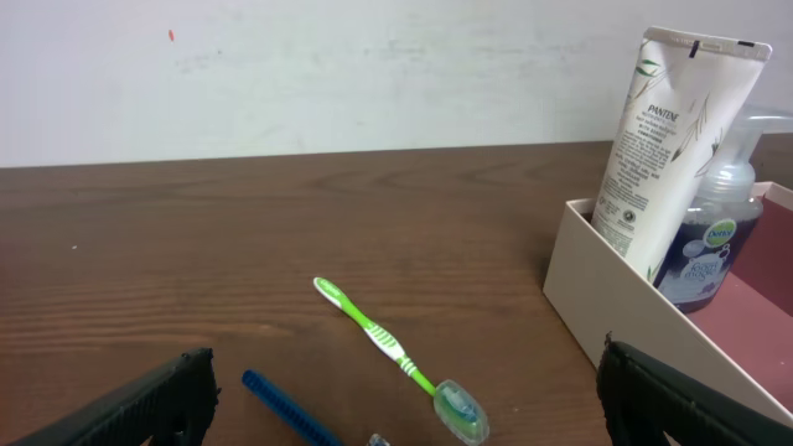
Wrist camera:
Slicing the image top to bottom at a point between the green toothbrush at [459, 409] and the white tube at [698, 69], would the white tube at [698, 69] be in the left or right half? right
Were the green toothbrush at [459, 409] and the white tube at [698, 69] swapped, would the camera then see the green toothbrush at [459, 409] to the right or left of the white tube at [698, 69]? right
Scrolling through this picture from its lower end, which of the white tube at [698, 69] or the green toothbrush at [459, 409] do you come across first? the green toothbrush
